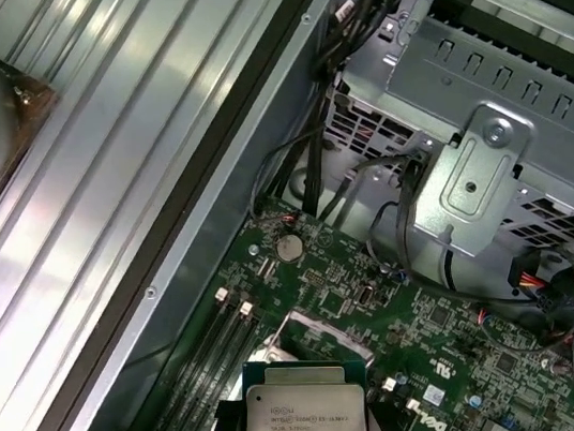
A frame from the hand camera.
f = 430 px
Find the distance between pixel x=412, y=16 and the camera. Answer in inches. 7.9 in
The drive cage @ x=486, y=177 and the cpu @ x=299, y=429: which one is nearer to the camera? the cpu
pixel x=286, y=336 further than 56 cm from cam no
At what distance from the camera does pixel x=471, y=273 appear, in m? 0.336 m
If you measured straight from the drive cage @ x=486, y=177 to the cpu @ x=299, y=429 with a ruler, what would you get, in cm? 18.1 cm
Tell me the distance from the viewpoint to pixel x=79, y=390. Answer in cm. 16.7 cm
